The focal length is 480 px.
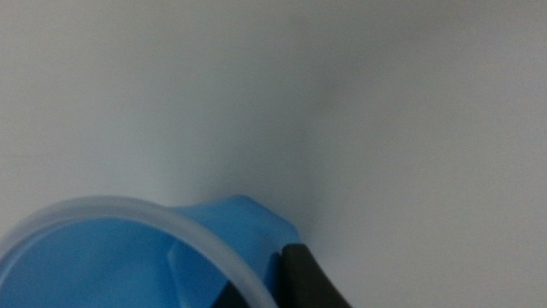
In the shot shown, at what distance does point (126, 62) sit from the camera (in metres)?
0.16

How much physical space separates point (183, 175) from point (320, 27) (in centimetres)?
6.5

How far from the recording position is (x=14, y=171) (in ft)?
0.55

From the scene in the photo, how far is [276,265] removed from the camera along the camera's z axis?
0.12 meters

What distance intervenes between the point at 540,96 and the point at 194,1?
0.11 meters

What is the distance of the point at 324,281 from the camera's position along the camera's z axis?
9.8cm

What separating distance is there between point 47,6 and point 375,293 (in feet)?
0.48

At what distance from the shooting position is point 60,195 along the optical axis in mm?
167

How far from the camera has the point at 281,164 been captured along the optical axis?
159 mm

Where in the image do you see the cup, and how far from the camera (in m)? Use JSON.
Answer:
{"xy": [109, 287], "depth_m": 0.154}

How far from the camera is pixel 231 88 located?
158 millimetres

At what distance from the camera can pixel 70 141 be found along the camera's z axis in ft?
0.54

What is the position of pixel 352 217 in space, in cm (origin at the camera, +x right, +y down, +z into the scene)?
(2.6, 2.1, 16.0)

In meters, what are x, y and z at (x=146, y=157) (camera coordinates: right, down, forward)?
(-0.043, 0.001, 0.163)

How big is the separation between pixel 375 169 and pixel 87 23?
0.11 meters
